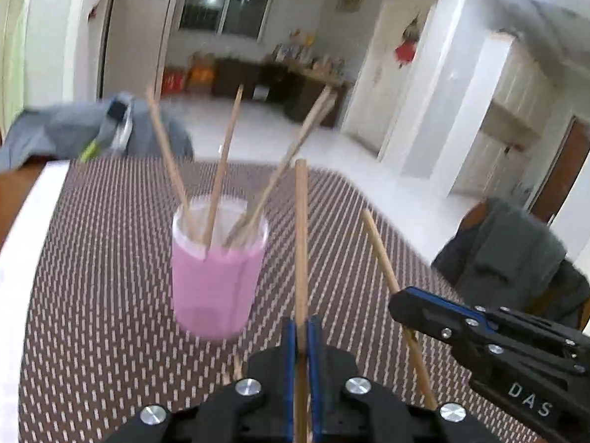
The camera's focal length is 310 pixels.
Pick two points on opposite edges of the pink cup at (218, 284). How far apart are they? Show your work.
Physical size ≈ 12.9 cm
Opposite edges: (217, 340), (221, 200)
Apparent size = √((221 - 217)² + (340 - 200)²) = 140 px
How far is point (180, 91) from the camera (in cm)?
369.5
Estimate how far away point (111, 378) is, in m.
0.209
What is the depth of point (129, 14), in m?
2.094
